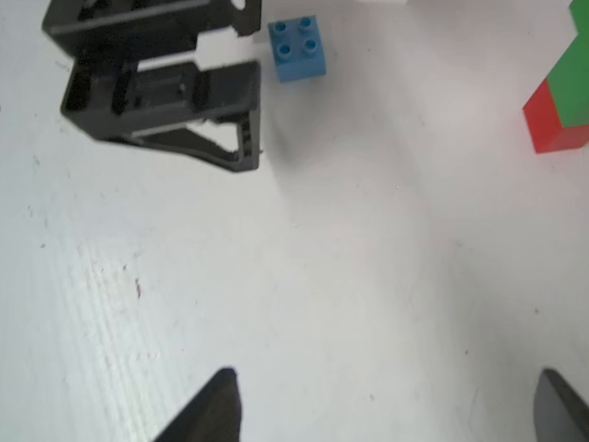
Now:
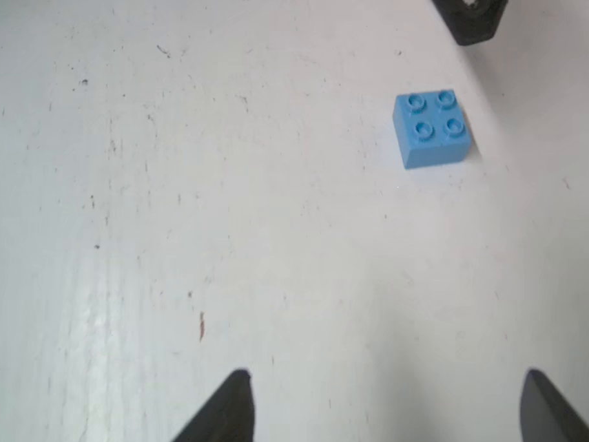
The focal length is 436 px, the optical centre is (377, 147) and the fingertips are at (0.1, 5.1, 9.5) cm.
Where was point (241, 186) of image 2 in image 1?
[151, 174]
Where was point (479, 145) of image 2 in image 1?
[339, 72]
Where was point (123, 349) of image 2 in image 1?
[81, 316]
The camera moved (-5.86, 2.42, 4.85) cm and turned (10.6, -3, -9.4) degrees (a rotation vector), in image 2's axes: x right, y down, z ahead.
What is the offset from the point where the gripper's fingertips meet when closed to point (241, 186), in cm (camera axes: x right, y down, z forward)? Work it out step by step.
In image 1: (151, 174)
Lens distortion: small
With the camera's turn undone = (151, 174) rotated by (-10.6, 3, 9.4) degrees = (167, 219)
Disparity in x = 167 - 241 = -74 px
Pixels from centre = 167 - 377 = -210 px
Depth = (focal length * move right - pixels from centre * move ahead) / disparity = (436 * (-5.86) - (-210) * 4.85) / (-74) = (-2554.96 - (-1018.5)) / (-74) = -1536.46 / (-74) = 20.8 cm
Right of the camera ≈ -6.5 cm
Down from the camera ≈ 1.7 cm
From the fingertips = (right, down, depth) - fingertips = (-6.5, 1.7, 20.8) - (0.1, 5.1, 9.5) = (-6.6, -3.4, 11.3) cm
Between the fingers? no
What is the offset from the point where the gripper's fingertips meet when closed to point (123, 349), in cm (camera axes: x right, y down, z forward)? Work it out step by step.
In image 1: (81, 316)
Lens distortion: small, but non-square pixels can throw off triangulation
Depth ≈ 17.1 cm
Right of the camera ≈ -10.0 cm
Down from the camera ≈ 7.4 cm
From the fingertips = (right, down, depth) - fingertips = (-10.0, 7.4, 17.1) - (0.1, 5.1, 9.5) = (-10.1, 2.3, 7.6) cm
Between the fingers? no
